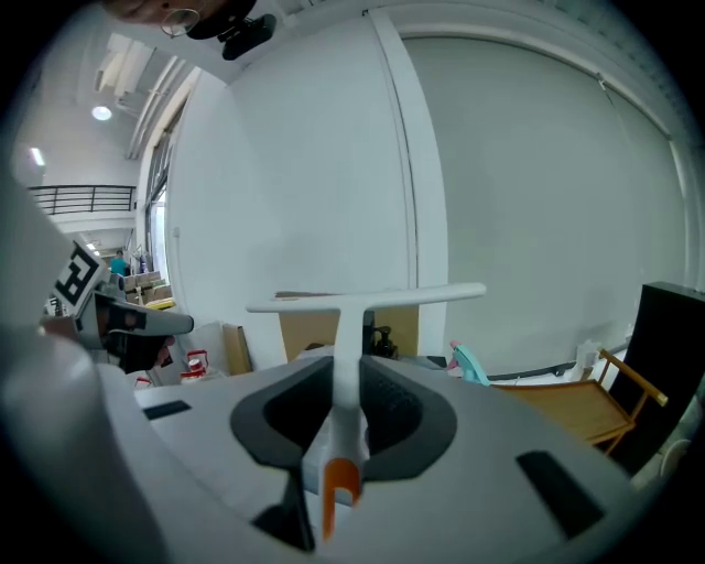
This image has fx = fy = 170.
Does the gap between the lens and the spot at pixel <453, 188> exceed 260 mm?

Yes.

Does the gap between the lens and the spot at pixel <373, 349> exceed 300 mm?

Yes.

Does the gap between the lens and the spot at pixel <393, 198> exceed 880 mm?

No.

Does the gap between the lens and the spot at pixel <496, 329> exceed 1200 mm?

No.

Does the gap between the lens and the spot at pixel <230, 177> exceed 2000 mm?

No.

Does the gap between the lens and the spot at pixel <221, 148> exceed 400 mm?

Yes.

